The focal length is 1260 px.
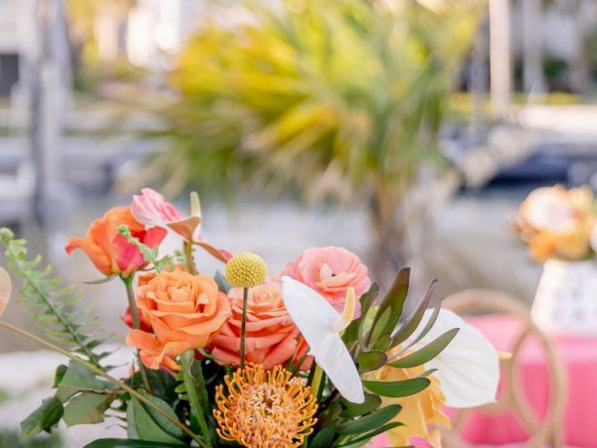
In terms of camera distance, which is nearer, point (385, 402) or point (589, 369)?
point (385, 402)

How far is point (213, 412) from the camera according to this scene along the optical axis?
4.21ft

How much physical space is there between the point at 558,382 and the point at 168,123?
8.71 feet

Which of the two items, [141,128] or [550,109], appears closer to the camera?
[141,128]

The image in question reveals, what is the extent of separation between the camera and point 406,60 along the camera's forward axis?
196 inches

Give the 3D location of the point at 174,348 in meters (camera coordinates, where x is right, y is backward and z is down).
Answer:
(-0.12, -1.20, 0.12)

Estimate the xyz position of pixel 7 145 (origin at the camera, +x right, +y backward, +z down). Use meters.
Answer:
(-4.42, -19.19, -1.19)

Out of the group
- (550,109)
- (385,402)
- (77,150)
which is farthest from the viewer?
(550,109)

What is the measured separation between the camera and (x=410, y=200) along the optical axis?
5.19 meters

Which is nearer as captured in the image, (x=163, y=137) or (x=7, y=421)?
(x=7, y=421)

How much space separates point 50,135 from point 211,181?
6.15 m

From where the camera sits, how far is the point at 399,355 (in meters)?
1.32

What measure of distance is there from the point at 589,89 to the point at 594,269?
37.2 meters

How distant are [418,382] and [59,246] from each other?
24.3ft

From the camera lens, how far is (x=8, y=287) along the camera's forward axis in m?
1.28

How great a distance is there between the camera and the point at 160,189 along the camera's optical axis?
5.71 metres

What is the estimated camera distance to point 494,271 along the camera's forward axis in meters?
5.88

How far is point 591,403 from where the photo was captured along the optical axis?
3414 millimetres

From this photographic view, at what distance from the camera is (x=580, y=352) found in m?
3.50

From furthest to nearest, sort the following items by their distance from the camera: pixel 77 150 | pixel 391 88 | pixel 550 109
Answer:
pixel 550 109 → pixel 77 150 → pixel 391 88

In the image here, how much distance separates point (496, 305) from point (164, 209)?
180 cm

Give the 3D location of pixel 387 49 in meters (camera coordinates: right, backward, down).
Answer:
(0.36, -5.01, -0.70)

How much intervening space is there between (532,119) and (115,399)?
2852 centimetres
